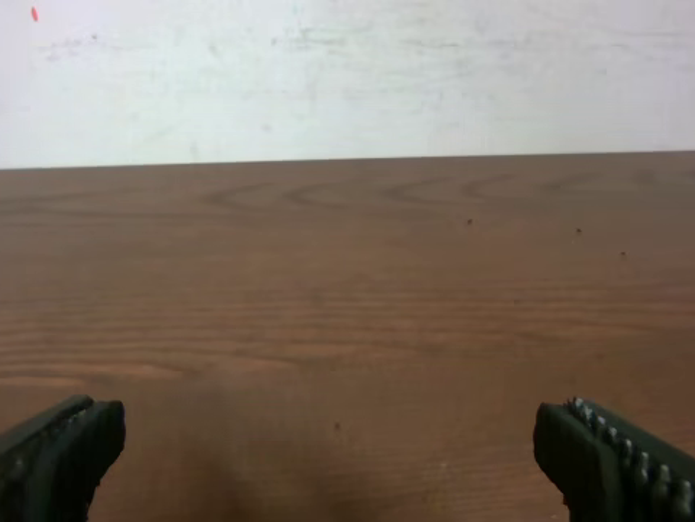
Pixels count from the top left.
Give an estimate of the distance between pixel x=19, y=461 and pixel x=365, y=434. Use cm. Tell me briefly.
Around 22.8 cm, point to point.
Tell me the distance from the viewpoint to pixel x=636, y=226. Use cm. Tell me briefly.
The camera is 49.4 cm from pixel x=636, y=226.
What distance is pixel x=410, y=25 from the camera at in cm? Tell me briefly.
Roughly 54.3 cm from the viewpoint.
Which sits closer to the camera, pixel x=19, y=461 or pixel x=167, y=109, in this frame? Tell me briefly.
Pixel x=19, y=461 is closest.
does pixel x=190, y=435 exceed 20 cm in distance from the camera
(yes/no)
yes
Depth estimate for pixel x=365, y=434, please. Use cm. Tell me briefly.
Roughly 27.4 cm from the viewpoint.
